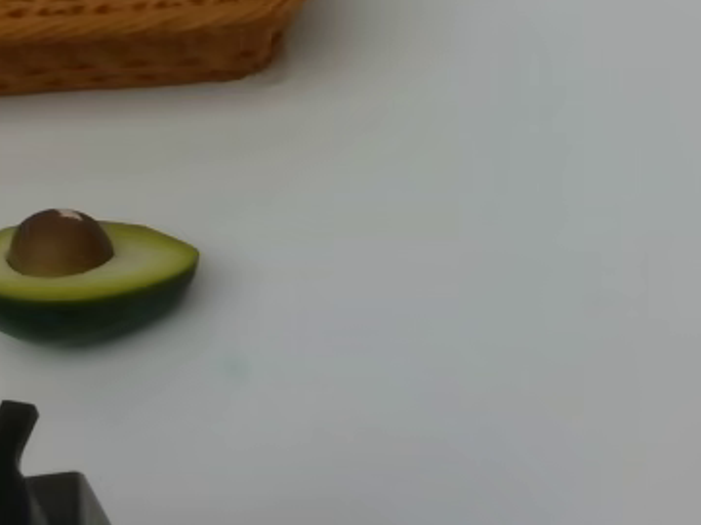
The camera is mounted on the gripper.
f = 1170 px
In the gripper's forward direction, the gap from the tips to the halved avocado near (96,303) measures 278 millimetres.
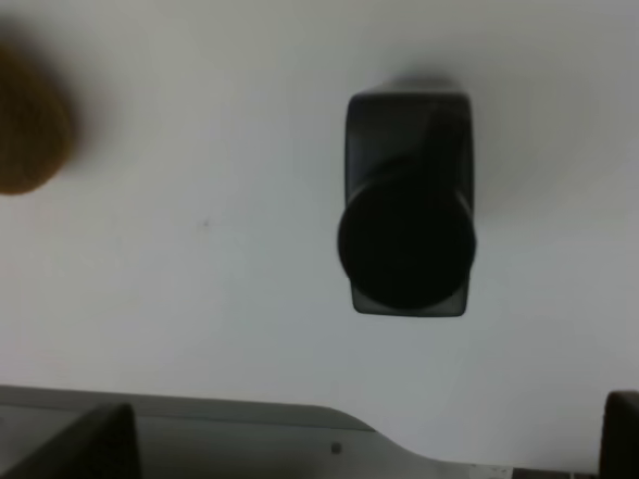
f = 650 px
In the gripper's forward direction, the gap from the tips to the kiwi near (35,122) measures 167 millimetres.
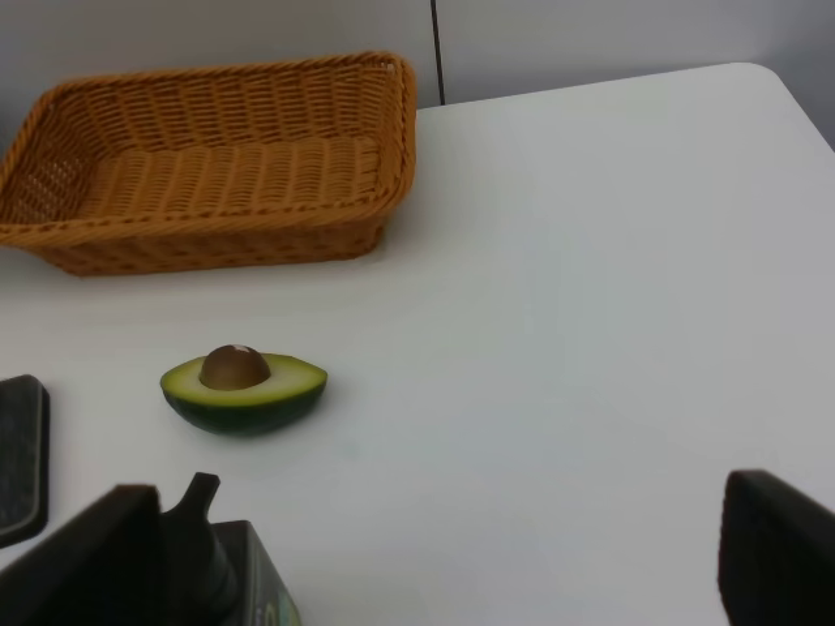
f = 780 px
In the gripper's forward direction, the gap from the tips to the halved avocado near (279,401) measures 284 millimetres.
